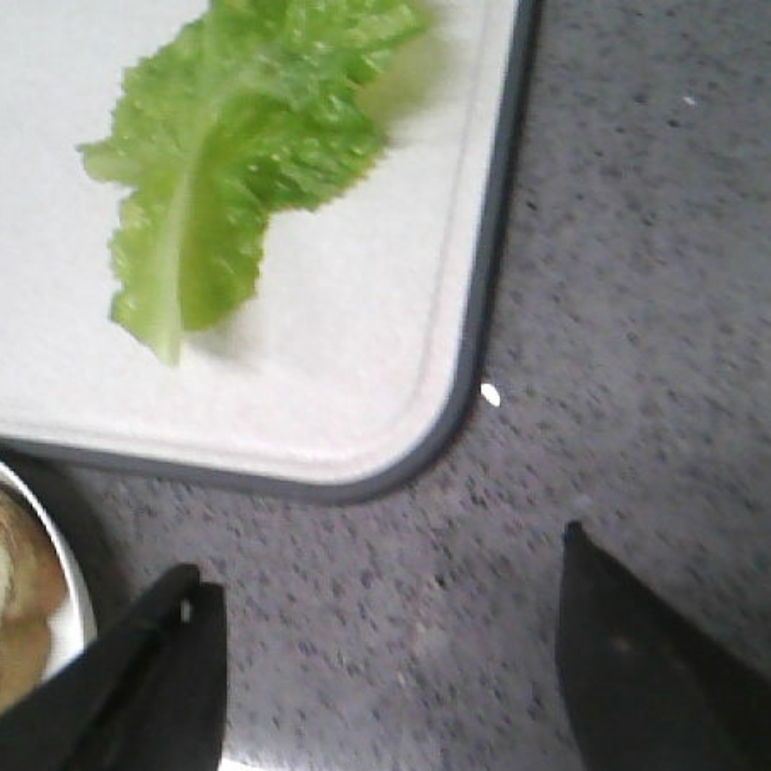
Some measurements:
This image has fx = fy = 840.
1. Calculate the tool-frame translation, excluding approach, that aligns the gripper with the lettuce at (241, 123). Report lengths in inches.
It's 1.9 in left and 2.2 in up in the gripper's frame.
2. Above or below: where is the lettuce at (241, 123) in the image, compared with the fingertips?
In the image, the lettuce at (241, 123) is above the fingertips.
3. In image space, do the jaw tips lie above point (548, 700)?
Yes.
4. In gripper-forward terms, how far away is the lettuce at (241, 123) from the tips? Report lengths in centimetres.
Roughly 20.5 cm ahead of the tips.
